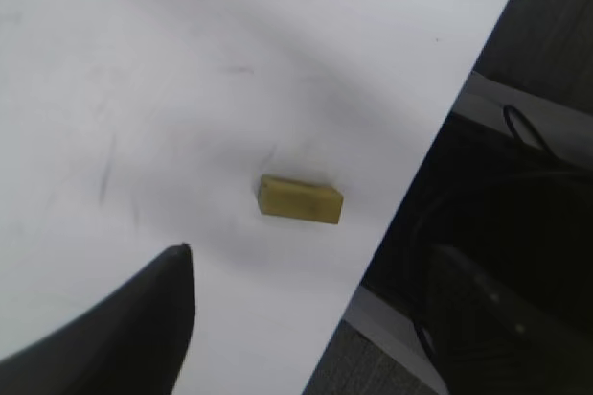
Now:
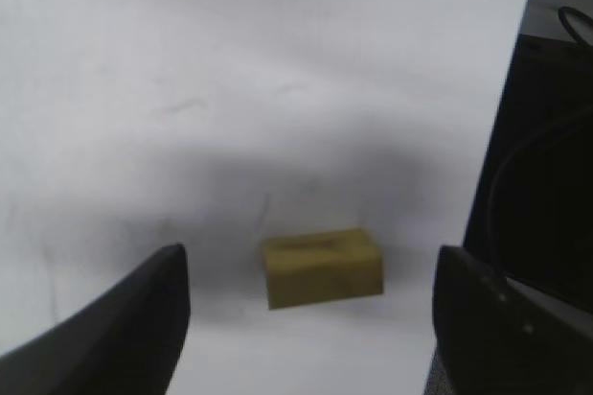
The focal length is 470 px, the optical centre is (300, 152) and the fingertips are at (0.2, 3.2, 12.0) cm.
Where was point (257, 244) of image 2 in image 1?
[258, 176]
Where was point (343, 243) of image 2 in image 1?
[319, 188]
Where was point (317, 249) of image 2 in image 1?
[301, 186]
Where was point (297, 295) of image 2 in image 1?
[282, 208]
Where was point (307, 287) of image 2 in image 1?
[290, 204]
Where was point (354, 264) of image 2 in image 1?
[325, 199]
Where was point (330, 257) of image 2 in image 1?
[310, 191]
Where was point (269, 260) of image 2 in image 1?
[269, 183]
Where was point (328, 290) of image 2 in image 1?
[303, 210]
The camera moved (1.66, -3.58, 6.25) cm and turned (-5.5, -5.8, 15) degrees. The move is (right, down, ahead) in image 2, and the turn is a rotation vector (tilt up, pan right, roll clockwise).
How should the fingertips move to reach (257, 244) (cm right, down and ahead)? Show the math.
Match in image 1: (258, 176)
Lens distortion: small
Without the rotation = (258, 176) rotated by (5.5, 5.8, -15) degrees = (307, 135)
Disparity in y = 135 - 244 = -109 px
Pixels from centre = 135 - 152 = -17 px
Depth = (focal length * move down - pixels from centre * move ahead) / disparity = (470 * (-3.58) - (-17) * 6.25) / (-109) = (-1682.6 - (-106.25)) / (-109) = -1576.35 / (-109) = 14.5 cm
Right of the camera = (x - centre x) * depth / focal length = (257 - 300) * 14.5 / 470 = -1.3 cm
Down from the camera = (y - centre y) * depth / focal length = (244 - 152) * 14.5 / 470 = 2.8 cm
From the fingertips = (right, down, depth) - fingertips = (-1.3, 2.8, 14.5) - (0.2, 3.2, 12.0) = (-1.5, -0.4, 2.5) cm
Between the fingers? no
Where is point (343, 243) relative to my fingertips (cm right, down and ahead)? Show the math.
Match in image 1: (319, 188)
Lens distortion: small
Without the rotation = (319, 188) rotated by (5.5, 5.8, -15) degrees = (369, 131)
Disparity in y = 131 - 243 = -112 px
Pixels from centre = 131 - 152 = -21 px
Depth = (focal length * move down - pixels from centre * move ahead) / disparity = (470 * (-3.58) - (-21) * 6.25) / (-112) = (-1682.6 - (-131.25)) / (-112) = -1551.35 / (-112) = 13.9 cm
Right of the camera = (x - centre x) * depth / focal length = (343 - 300) * 13.9 / 470 = 1.3 cm
Down from the camera = (y - centre y) * depth / focal length = (243 - 152) * 13.9 / 470 = 2.7 cm
From the fingertips = (right, down, depth) - fingertips = (1.3, 2.7, 13.9) - (0.2, 3.2, 12.0) = (1.1, -0.5, 1.9) cm
Between the fingers? no
